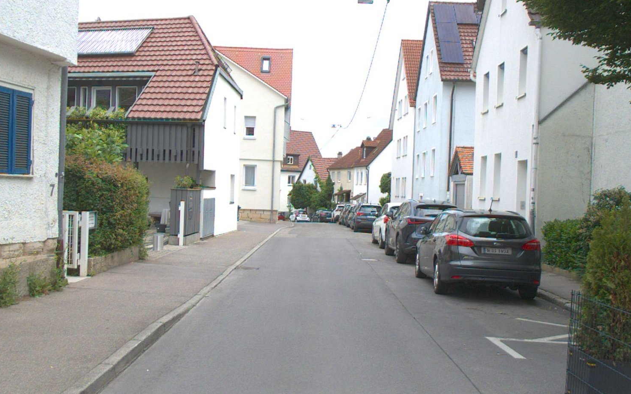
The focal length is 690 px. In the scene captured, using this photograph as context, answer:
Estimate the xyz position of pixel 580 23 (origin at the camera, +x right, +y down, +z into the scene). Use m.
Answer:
(3.50, -2.18, 9.18)

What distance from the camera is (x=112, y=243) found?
42.1ft

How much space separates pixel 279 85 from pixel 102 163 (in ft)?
119

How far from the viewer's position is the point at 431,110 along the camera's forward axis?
126ft

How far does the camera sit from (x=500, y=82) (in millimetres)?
20045

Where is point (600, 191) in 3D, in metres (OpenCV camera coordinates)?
(5.64, -0.10, 13.83)

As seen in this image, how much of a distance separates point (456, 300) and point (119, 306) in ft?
18.2

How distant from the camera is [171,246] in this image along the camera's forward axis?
65.2ft

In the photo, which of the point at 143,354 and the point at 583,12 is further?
the point at 583,12

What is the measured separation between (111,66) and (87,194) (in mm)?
14809

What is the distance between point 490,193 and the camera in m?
20.6

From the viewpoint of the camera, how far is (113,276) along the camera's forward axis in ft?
39.7

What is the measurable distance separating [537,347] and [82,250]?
7.87m

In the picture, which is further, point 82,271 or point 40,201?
point 82,271

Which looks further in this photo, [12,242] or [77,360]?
[12,242]

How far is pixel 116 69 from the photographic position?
25.9 metres

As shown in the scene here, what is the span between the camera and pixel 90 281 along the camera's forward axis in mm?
11314

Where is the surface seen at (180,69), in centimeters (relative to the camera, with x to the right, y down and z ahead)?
(-490, -445, 2493)

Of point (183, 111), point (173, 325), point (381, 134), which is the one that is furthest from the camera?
point (381, 134)

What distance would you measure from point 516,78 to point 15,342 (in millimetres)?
15034

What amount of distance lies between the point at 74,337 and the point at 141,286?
4510 mm

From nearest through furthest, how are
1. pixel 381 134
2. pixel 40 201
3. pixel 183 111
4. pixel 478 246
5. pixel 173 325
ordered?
1. pixel 173 325
2. pixel 40 201
3. pixel 478 246
4. pixel 183 111
5. pixel 381 134

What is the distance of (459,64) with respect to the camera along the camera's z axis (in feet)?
117
